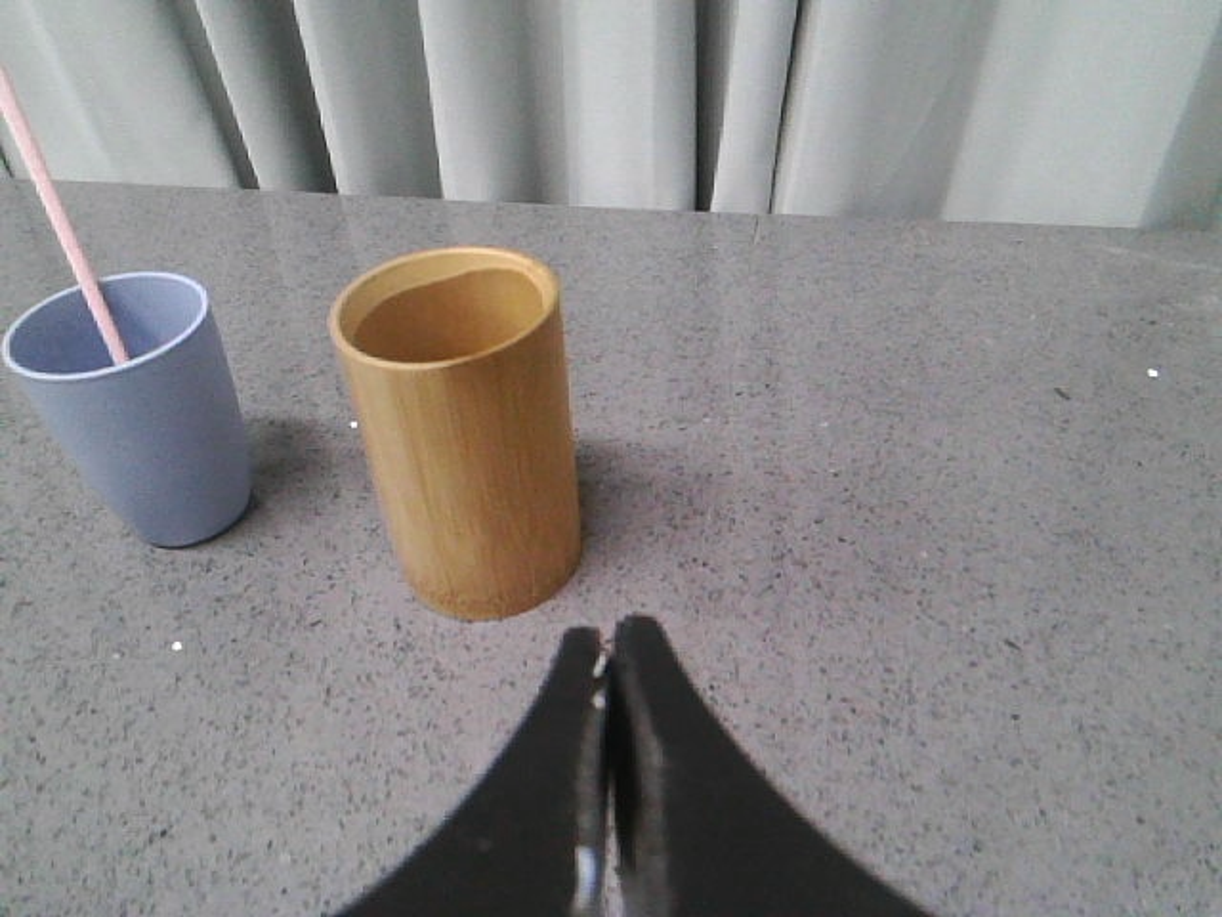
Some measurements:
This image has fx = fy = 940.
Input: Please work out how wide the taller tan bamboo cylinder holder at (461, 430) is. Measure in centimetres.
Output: Around 7.6 cm
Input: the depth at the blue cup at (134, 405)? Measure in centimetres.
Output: Around 35.9 cm
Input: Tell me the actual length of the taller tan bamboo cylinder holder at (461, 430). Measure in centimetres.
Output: Around 14.6 cm
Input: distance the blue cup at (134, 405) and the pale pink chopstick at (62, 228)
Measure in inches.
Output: Around 3.5 in
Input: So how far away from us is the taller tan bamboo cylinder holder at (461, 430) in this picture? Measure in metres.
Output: Around 0.316 m
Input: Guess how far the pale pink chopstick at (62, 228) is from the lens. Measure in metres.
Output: Around 0.386 m
